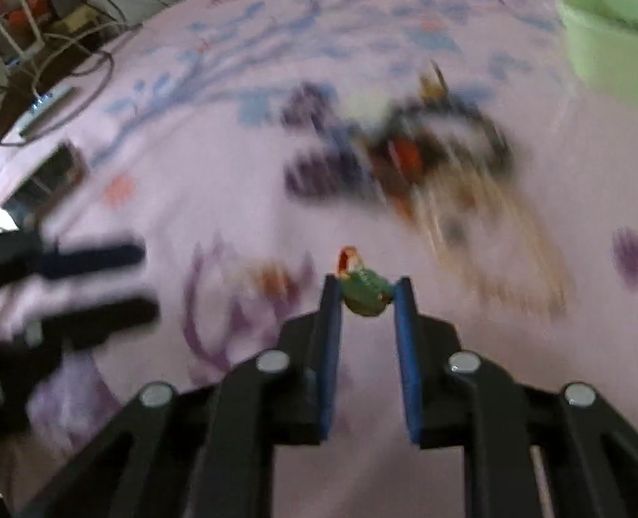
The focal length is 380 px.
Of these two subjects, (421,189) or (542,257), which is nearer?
(542,257)

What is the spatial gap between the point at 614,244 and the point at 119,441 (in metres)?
0.185

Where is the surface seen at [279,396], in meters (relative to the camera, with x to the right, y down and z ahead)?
(-0.009, 0.029, 0.077)

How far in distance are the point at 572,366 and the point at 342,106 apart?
0.635ft

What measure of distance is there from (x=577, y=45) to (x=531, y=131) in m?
0.078

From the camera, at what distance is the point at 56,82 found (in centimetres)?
55.4

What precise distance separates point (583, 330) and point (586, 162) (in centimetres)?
9.6

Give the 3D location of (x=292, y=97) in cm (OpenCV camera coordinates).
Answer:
(-2.0, -10.9, 24.4)

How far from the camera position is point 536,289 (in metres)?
0.132

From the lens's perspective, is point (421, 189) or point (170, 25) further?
point (170, 25)

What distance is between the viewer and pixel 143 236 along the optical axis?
0.204 metres

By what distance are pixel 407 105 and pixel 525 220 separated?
105mm

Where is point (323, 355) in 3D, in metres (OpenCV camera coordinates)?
(0.001, 0.022, 0.083)

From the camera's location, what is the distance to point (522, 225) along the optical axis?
150 millimetres

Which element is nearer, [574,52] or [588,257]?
[588,257]

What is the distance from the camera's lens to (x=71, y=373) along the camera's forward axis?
167mm

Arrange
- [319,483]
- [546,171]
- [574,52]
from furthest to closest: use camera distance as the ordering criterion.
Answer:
[574,52] > [546,171] > [319,483]

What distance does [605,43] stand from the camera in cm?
14.9

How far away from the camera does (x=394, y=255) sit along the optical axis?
15.9 cm

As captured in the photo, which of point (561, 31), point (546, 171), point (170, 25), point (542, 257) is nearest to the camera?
point (542, 257)

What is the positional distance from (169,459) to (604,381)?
0.137 m

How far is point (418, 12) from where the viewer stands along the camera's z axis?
0.298m

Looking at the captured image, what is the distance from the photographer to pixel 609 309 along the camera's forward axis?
118mm
